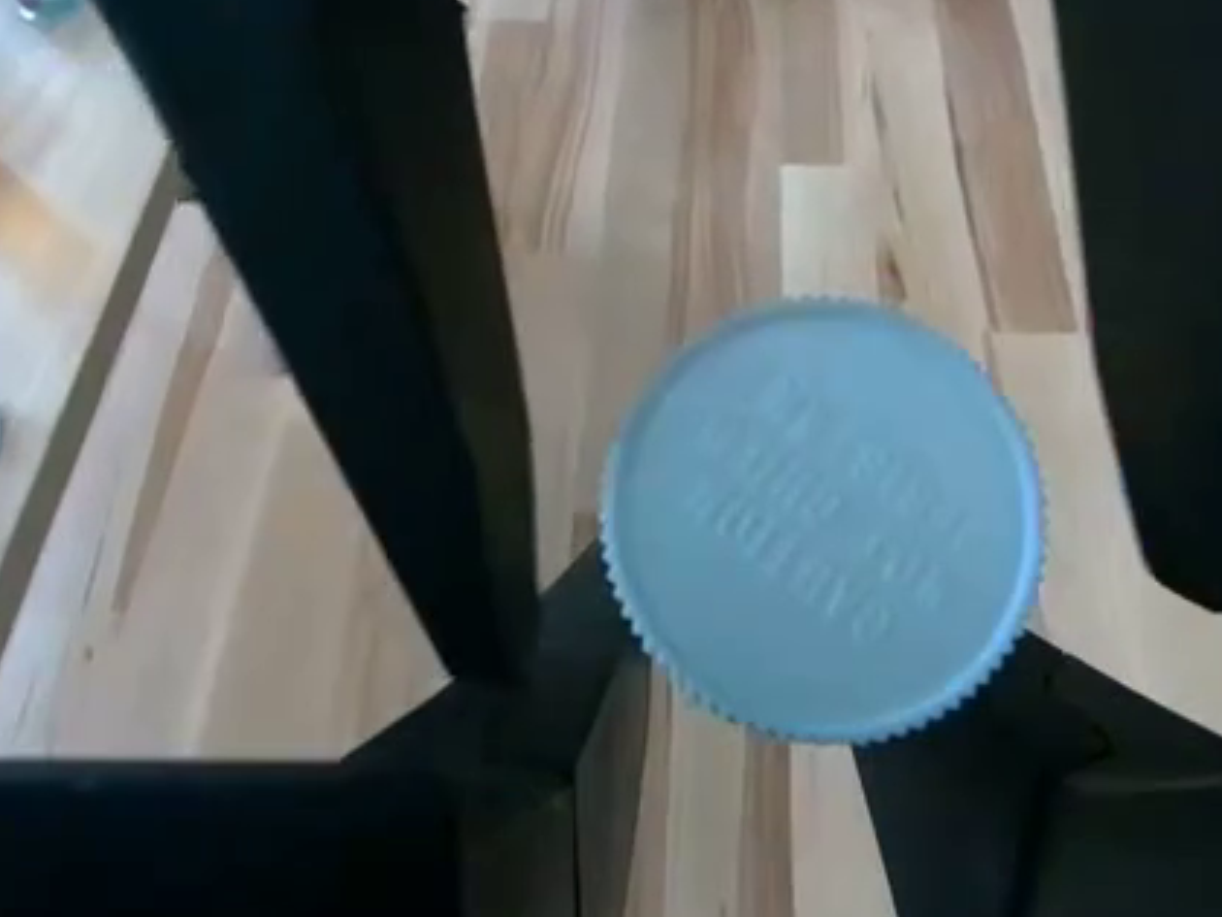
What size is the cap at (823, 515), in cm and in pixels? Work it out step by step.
True size: about 3.0 cm
Edge pixels: (823, 301), (823, 740)
Apparent size = 740 - 301 = 439 px
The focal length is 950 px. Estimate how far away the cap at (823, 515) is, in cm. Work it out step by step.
Distance from the camera = focal length * true size / apparent size = 950 * 3.0 / 439 = 6.5 cm
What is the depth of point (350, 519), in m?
0.40
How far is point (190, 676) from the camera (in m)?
0.36
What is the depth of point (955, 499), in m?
0.06
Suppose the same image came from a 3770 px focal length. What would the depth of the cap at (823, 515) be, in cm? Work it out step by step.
Distance from the camera = focal length * true size / apparent size = 3770 * 3.0 / 439 = 25.8 cm
